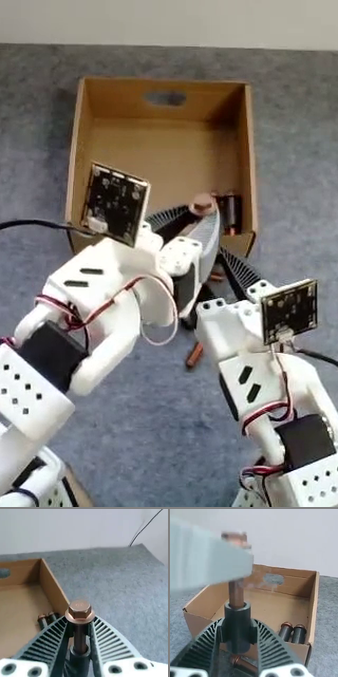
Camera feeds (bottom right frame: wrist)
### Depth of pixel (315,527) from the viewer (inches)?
Approx. 14.8 inches.

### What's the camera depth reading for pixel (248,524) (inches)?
Approx. 16.8 inches.

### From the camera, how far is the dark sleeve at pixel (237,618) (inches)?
Approx. 4.2 inches.

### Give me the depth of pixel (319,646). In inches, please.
Approx. 9.5 inches.

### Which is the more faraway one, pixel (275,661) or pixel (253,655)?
Pixel (253,655).

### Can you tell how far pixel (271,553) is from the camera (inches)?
Approx. 17.7 inches.

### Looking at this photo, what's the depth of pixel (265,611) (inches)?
Approx. 12.4 inches.

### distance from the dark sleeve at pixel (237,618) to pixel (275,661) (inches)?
Approx. 1.6 inches.

